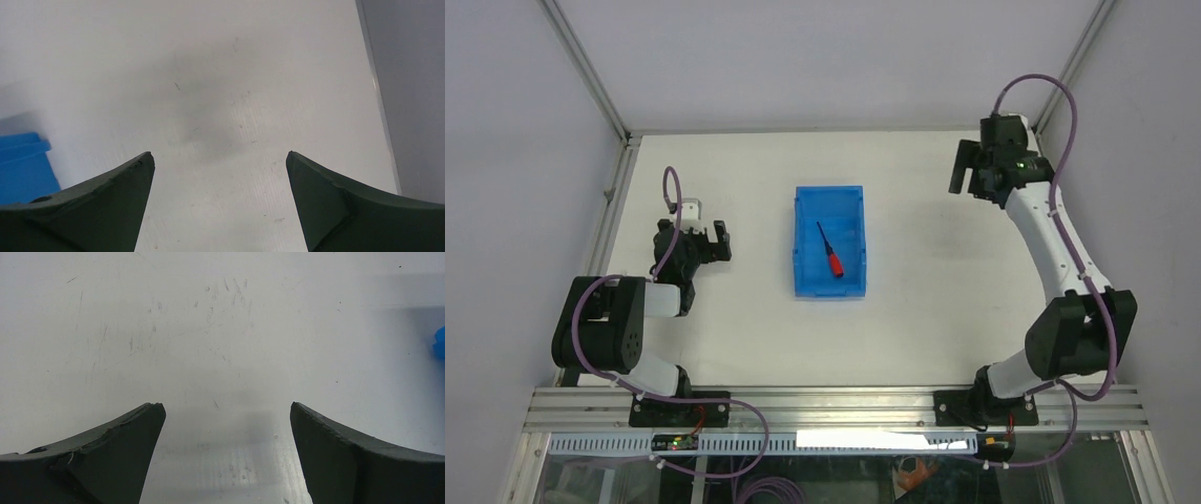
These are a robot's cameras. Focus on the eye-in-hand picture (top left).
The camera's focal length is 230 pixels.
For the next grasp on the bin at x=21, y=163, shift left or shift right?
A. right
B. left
B
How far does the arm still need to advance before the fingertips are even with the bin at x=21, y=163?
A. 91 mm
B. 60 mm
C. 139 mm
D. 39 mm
B
